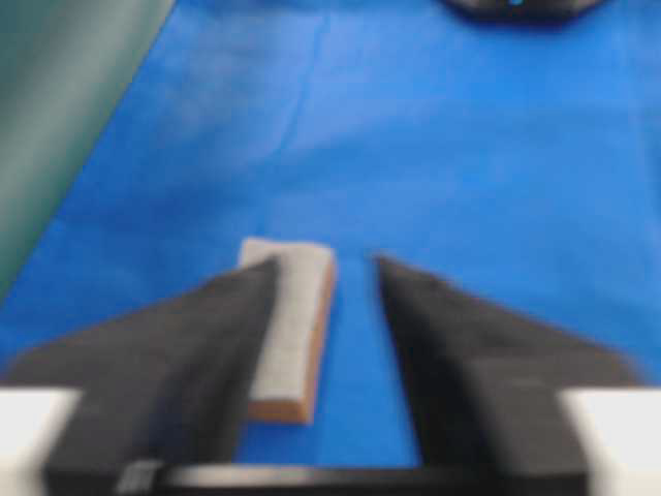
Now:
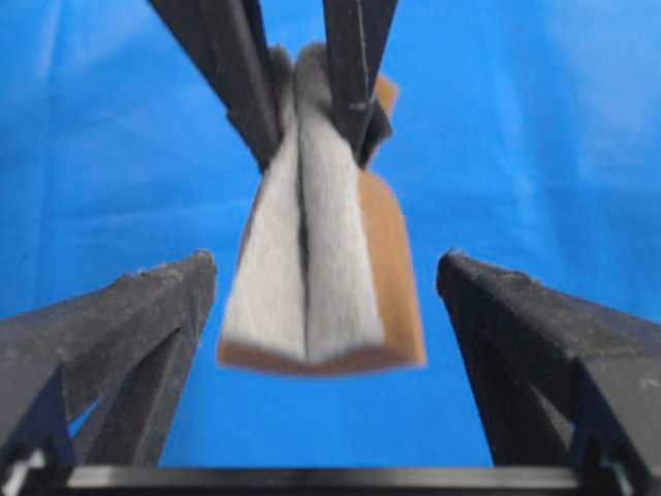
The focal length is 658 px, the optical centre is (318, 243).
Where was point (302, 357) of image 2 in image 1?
moved
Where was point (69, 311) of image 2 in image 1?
on the gripper
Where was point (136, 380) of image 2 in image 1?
on the gripper
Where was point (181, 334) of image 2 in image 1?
on the gripper
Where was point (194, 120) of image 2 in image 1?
[385, 198]
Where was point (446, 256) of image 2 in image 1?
on the gripper
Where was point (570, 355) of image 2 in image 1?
on the gripper
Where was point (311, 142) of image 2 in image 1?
moved
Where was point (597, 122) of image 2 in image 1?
out of view
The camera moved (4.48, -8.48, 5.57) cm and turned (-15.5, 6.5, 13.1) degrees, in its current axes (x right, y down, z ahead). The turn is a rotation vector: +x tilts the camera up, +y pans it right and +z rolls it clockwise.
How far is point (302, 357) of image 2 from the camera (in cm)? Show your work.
Same point in image 1: it moved, so can't triangulate
Estimated depth: about 15.0 cm
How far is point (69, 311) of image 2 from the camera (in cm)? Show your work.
Same point in image 1: it moves with the camera, so can't triangulate
Estimated depth: about 11.5 cm
